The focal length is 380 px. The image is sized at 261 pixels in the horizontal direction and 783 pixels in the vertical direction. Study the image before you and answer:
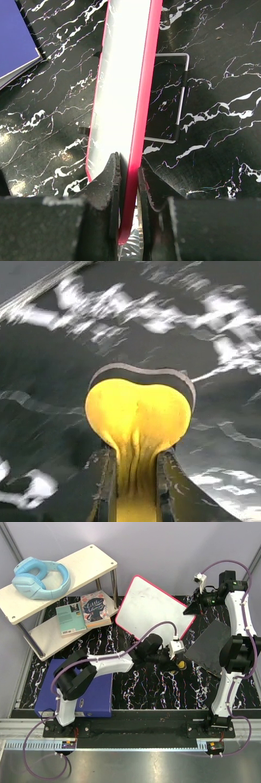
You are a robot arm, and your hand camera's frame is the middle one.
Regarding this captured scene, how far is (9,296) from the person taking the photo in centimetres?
26.5

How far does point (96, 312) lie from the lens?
0.28 metres

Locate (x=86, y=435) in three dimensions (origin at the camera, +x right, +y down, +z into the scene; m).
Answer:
(-0.029, 0.029, 0.247)

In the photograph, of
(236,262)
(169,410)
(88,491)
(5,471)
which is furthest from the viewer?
(236,262)

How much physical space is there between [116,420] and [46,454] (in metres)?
0.13

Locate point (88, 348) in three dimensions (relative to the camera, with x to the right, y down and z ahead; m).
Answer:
(-0.029, -0.030, 0.266)

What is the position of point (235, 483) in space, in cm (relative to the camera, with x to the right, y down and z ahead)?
(7.2, 6.3, 25.2)

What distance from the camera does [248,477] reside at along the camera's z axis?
25.4cm

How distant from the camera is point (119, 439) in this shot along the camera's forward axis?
12.8 centimetres

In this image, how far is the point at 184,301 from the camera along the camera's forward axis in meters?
0.29

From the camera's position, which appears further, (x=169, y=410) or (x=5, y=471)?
(x=5, y=471)

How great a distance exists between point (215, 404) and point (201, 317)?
0.07m

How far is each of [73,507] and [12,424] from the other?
17.4cm

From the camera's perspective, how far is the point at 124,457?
0.425 ft

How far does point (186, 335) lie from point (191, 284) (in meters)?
0.04

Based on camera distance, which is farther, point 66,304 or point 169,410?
point 66,304

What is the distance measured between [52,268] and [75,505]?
228mm

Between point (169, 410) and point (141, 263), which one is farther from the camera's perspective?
point (141, 263)

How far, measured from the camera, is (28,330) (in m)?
0.26

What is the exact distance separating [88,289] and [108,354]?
0.173ft

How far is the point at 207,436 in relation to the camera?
10.19 inches

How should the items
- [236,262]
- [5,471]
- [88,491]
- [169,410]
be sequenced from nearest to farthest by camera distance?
[88,491]
[169,410]
[5,471]
[236,262]

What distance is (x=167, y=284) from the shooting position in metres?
0.29
